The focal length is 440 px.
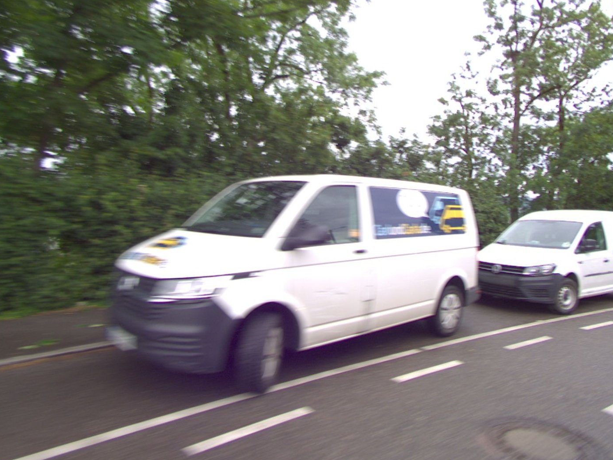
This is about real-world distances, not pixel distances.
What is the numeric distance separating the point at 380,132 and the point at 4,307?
961cm

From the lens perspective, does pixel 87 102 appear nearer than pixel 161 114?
Yes

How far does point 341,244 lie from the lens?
14.2 feet

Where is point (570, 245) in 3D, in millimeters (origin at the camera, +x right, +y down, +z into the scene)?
(4698, 269, 7609)

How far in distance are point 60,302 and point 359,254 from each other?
4.81 meters

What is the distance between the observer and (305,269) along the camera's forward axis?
4.01m

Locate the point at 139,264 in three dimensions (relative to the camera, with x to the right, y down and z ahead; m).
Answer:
(-1.44, 0.29, 3.82)

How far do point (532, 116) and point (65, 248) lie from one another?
17.7 metres

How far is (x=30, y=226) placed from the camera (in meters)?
6.19

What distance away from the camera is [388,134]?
40.6 ft

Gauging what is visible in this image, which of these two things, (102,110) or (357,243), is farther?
(102,110)

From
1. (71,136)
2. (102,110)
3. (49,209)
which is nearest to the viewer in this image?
(49,209)

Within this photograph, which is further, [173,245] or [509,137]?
[509,137]

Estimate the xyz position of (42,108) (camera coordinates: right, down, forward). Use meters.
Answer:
(-4.30, -1.90, 7.24)

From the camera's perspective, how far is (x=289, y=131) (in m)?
9.86

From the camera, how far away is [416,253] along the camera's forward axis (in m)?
5.11

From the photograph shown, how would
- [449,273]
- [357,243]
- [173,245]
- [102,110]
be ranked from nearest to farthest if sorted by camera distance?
[173,245], [357,243], [449,273], [102,110]

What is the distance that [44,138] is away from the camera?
7.74 metres

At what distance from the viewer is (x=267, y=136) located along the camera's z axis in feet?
33.4

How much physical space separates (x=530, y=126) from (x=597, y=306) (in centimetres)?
1184

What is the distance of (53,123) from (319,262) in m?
5.60

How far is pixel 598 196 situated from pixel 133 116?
16.8 metres

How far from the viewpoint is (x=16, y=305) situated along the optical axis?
6177mm
